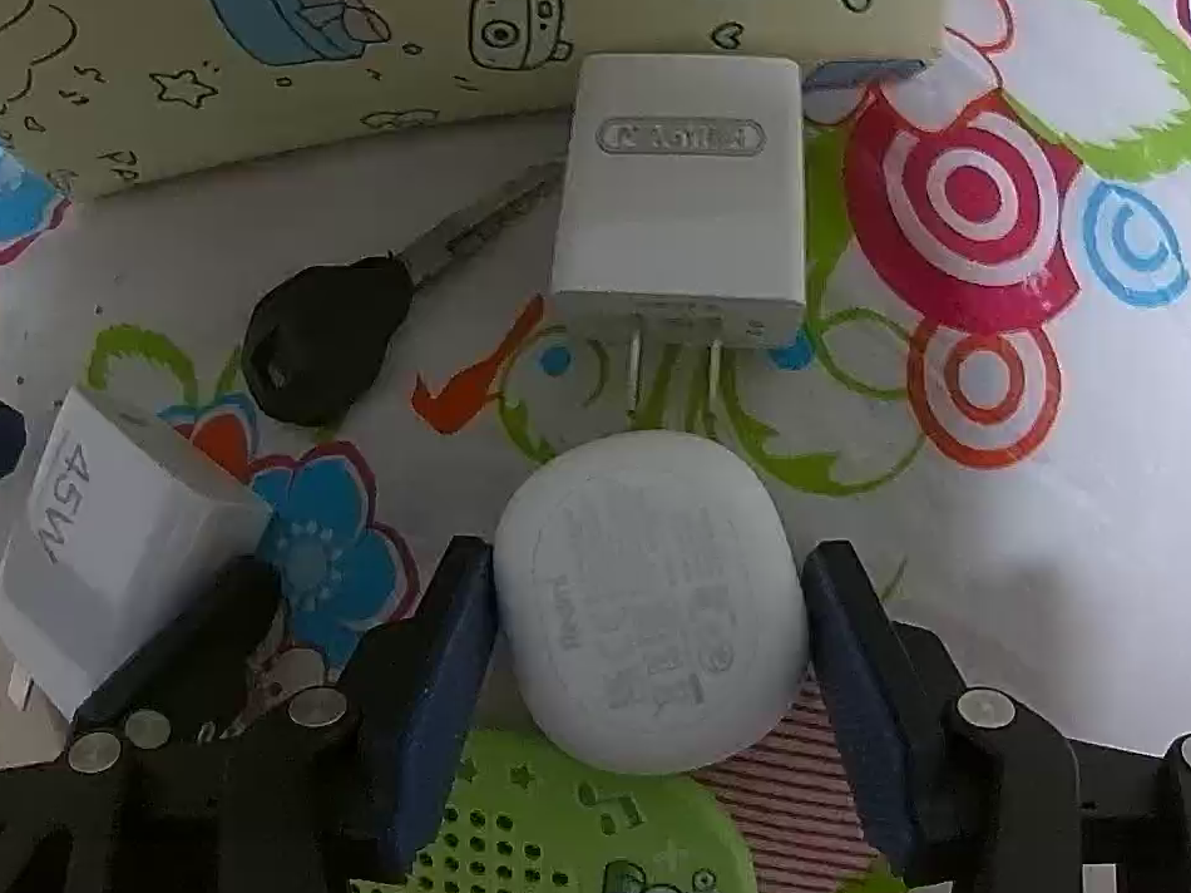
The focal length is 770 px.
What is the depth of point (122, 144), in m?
0.134
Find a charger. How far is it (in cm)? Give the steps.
Pixel: (680, 223)
Edge pixels: (559, 220), (804, 220)
Size in pixels = 804 - 559 = 245 px
Actual size: about 3.8 cm
Distance from the camera = focal length * actual size / size in pixels = 770 * 3.8 / 245 = 11.9 cm
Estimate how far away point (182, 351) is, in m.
0.147
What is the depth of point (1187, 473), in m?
0.122
